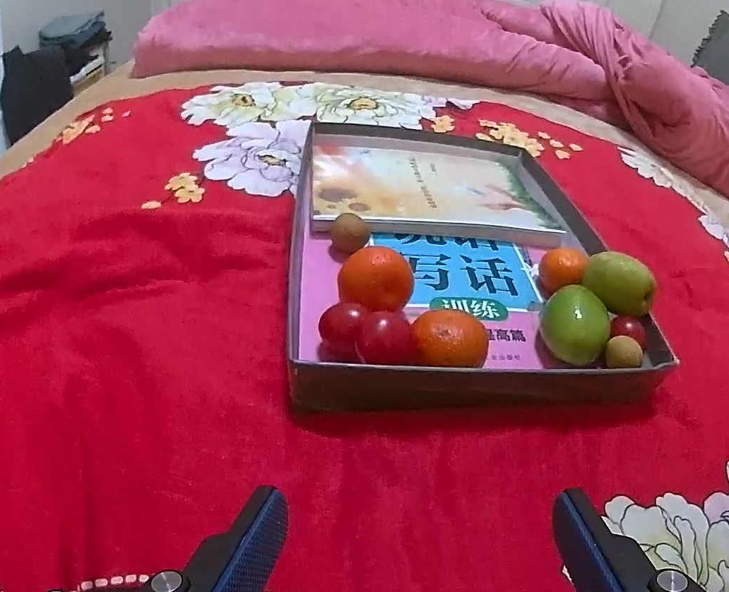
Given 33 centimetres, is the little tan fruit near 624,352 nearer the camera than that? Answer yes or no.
yes

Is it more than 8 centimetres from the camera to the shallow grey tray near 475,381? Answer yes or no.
yes

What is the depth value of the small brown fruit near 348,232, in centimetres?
Roughly 28.1 centimetres from the viewpoint.

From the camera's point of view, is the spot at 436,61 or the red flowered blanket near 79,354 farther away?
It would be the spot at 436,61.

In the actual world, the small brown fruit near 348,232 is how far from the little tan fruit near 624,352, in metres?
Straight line: 0.183 metres.

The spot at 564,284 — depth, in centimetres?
Its depth is about 27.2 centimetres.

